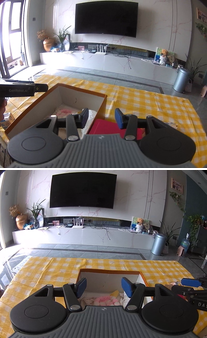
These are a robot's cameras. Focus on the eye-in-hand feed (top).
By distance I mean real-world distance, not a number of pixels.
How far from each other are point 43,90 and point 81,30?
1.856m

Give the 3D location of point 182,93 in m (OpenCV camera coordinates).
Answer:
(1.404, 0.103, 1.258)

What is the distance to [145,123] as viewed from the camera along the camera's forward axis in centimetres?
8.2

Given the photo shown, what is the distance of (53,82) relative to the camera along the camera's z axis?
0.582m

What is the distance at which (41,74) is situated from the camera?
1628 millimetres

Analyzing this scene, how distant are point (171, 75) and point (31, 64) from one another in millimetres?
3164

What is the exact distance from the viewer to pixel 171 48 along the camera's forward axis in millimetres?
1381

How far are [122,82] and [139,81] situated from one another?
313 mm

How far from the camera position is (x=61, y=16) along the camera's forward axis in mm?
1636

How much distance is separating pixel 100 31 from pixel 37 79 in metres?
1.398

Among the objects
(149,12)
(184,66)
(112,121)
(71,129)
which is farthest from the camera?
(184,66)

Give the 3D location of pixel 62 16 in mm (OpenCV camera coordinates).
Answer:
(-898, -1604, 1626)

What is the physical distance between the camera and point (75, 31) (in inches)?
65.40

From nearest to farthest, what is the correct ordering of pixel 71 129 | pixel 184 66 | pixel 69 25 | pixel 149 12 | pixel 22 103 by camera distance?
1. pixel 71 129
2. pixel 22 103
3. pixel 149 12
4. pixel 184 66
5. pixel 69 25

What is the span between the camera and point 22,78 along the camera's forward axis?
147.5cm

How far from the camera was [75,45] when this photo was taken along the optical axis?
195.9 centimetres

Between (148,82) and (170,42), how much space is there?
3.007 ft

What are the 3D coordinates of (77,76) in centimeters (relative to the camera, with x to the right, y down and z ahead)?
(-40.2, -18.7, 157.9)

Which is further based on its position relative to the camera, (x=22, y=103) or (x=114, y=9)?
(x=114, y=9)

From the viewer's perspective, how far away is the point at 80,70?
177.6 cm

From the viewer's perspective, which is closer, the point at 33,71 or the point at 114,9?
the point at 114,9

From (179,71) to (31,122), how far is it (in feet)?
6.063

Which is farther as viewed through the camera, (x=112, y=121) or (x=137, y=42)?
(x=137, y=42)
